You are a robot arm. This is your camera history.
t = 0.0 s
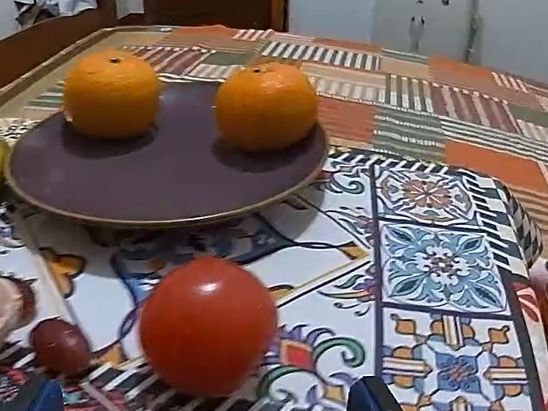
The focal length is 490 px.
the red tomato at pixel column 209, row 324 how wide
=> 4.3 cm
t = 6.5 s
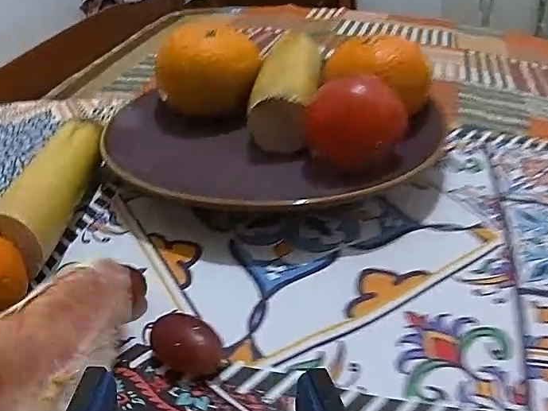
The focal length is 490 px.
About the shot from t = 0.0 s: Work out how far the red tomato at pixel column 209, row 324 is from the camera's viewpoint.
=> 15.7 cm
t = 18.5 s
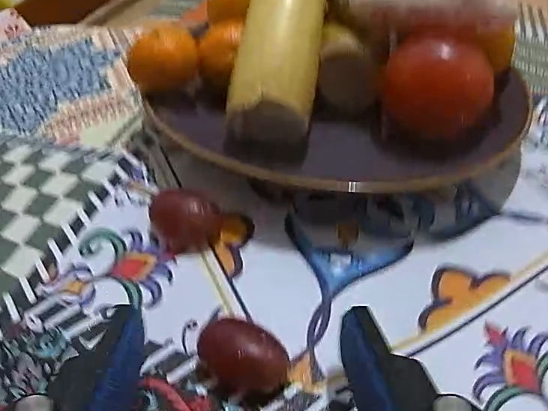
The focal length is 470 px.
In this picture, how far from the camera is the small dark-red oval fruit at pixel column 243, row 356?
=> 12.3 cm
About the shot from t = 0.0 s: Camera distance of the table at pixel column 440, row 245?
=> 24.5 cm
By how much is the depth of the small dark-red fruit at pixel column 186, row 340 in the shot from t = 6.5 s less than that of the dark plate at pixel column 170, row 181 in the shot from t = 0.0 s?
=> 12.1 cm
